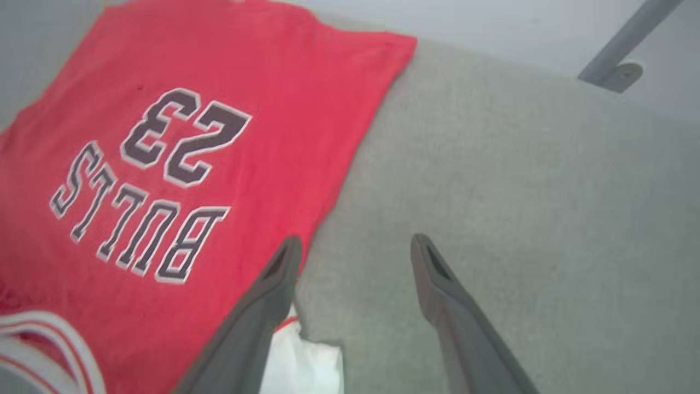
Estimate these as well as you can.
The surface at <202, 195> has a depth from the camera of 21cm.
The camera's distance to the surface at <294, 123> comes out to 24cm.
Between the surface at <158, 214> and the surface at <373, 33>, the greater distance from the camera belongs to the surface at <373, 33>.
